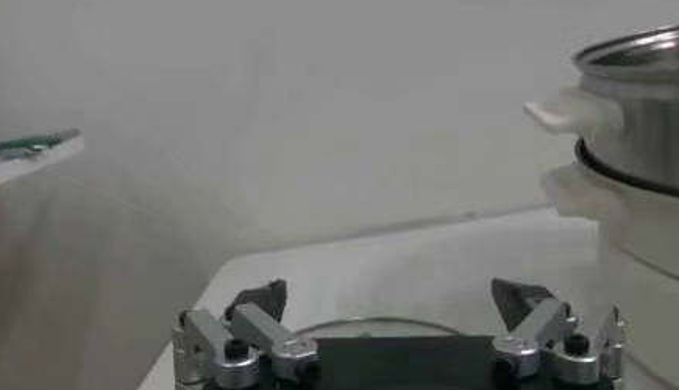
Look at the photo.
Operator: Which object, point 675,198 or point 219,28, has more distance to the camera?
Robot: point 219,28
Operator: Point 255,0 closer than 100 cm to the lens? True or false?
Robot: true
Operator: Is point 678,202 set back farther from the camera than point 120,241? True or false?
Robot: false
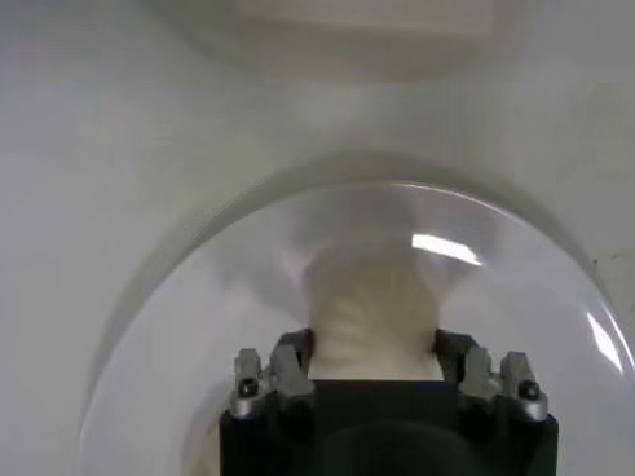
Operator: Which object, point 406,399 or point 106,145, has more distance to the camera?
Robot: point 106,145
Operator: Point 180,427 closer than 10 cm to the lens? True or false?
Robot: false
